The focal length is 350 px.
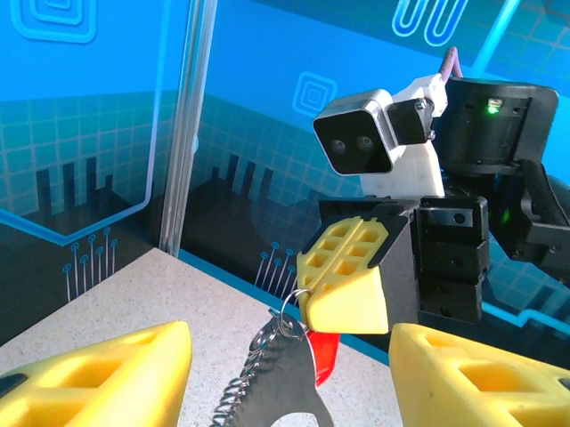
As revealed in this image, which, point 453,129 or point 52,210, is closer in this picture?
point 453,129

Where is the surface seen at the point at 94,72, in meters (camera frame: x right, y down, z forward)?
(-0.293, -0.216, 0.528)

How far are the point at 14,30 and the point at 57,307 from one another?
1.574 feet

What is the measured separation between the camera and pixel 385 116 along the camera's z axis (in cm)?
18.0

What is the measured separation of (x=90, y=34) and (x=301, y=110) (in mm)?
365

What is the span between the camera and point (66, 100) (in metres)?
0.51

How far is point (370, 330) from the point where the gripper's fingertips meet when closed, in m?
0.08

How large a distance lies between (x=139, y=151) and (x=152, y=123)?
63 millimetres

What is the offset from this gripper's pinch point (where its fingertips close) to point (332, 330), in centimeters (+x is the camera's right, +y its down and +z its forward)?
(2.1, 2.1, 6.8)

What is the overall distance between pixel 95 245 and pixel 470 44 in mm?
756

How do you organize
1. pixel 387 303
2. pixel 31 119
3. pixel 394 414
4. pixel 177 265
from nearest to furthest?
pixel 387 303 < pixel 31 119 < pixel 394 414 < pixel 177 265

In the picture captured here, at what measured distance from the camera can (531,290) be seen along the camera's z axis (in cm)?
63.7

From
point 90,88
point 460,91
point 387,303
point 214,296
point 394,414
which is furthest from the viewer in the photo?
point 214,296

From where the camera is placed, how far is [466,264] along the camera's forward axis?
0.18m

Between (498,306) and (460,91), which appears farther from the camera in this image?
(498,306)

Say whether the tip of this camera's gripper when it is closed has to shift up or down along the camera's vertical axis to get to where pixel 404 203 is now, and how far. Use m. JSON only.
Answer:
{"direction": "up", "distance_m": 0.040}

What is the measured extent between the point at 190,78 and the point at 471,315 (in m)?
0.68

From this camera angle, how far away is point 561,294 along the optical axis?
24.38 inches

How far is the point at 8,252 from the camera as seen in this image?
51.7 cm

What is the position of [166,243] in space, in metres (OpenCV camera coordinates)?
(-0.309, 0.079, 0.900)

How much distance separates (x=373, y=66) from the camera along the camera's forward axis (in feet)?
1.95

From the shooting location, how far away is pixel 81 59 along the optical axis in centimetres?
49.9

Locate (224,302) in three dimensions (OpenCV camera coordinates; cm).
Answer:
(-13.7, 20.4, 79.2)

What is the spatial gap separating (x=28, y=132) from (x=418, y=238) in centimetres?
52.7

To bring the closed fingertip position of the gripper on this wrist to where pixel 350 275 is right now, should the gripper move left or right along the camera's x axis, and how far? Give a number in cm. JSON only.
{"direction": "right", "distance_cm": 3.0}

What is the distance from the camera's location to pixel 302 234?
77.7 centimetres

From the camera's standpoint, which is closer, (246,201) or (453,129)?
(453,129)
